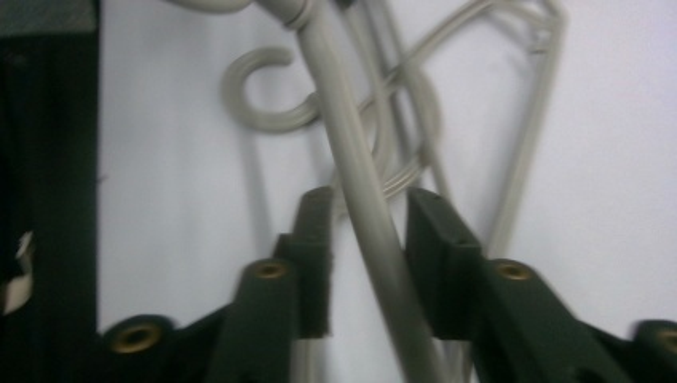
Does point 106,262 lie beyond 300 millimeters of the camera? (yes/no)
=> No
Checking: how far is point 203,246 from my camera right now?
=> Approximately 173 millimeters
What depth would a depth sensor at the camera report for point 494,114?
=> Approximately 233 millimeters
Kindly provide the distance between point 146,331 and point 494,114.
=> Approximately 234 millimeters
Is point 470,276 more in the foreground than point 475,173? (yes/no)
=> Yes
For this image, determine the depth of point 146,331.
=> Approximately 62 millimeters
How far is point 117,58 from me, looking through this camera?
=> Approximately 212 millimeters
